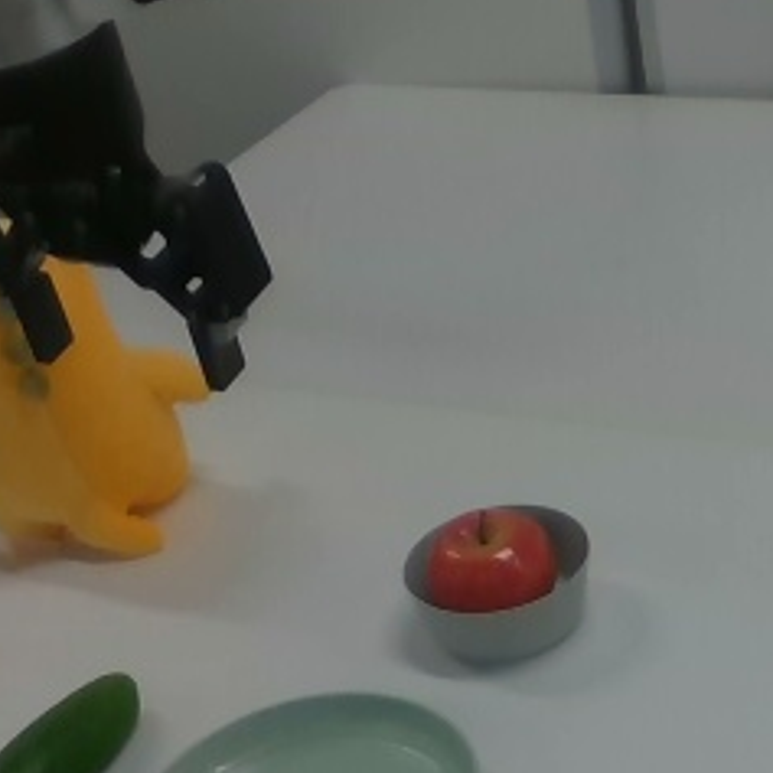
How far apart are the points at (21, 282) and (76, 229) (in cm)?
6.2
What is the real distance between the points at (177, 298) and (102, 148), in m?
0.07
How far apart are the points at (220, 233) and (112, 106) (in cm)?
6.4
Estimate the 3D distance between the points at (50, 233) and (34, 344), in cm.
7.3
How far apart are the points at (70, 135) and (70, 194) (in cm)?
4.5
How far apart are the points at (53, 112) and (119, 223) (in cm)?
6.1
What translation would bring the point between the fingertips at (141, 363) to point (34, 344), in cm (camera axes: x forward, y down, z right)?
0.2, -0.9, -4.9
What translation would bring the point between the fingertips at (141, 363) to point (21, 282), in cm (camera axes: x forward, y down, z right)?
-2.6, -3.3, -4.6
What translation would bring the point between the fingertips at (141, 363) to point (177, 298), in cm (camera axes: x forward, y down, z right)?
-5.8, -2.2, 2.8
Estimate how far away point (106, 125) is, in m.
0.78
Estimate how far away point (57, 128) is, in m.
0.77
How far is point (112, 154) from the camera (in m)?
0.79
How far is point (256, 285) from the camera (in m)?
0.82
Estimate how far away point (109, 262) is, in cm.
82.8
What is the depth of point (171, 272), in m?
0.82
